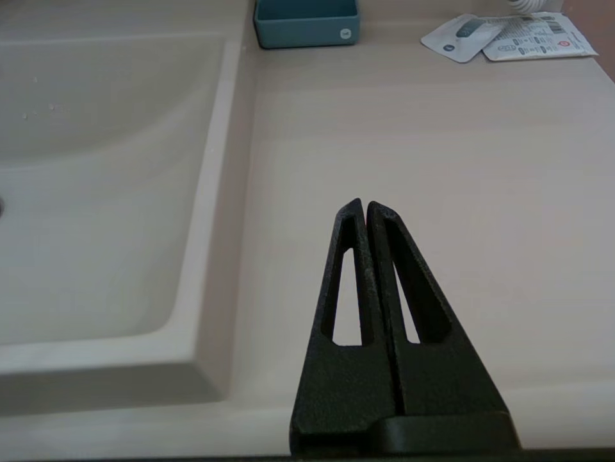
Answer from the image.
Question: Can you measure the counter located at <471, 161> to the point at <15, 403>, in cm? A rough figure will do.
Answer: 36

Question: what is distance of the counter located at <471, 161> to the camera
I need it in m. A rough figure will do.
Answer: 0.35

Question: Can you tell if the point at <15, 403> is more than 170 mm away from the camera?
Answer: Yes.

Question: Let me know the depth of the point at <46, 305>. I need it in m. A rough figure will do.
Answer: 0.35

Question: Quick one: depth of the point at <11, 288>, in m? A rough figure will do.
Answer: 0.37

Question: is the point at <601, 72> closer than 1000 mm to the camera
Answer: Yes.

